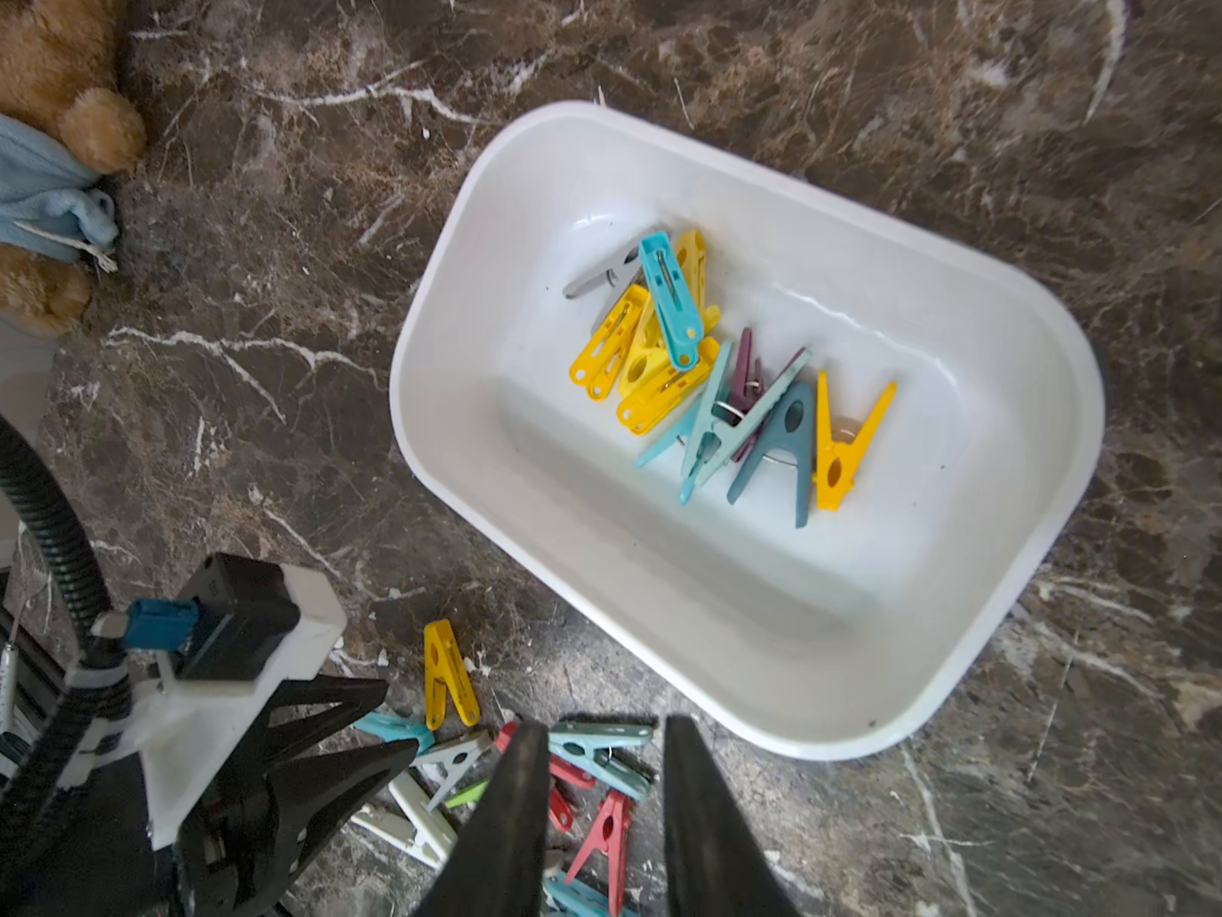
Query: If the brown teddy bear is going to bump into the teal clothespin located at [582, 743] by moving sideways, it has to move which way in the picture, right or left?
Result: Right.
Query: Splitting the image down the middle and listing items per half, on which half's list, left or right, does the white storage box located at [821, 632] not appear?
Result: Left.
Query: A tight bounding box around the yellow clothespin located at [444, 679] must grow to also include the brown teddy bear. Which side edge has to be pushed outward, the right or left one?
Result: Left.
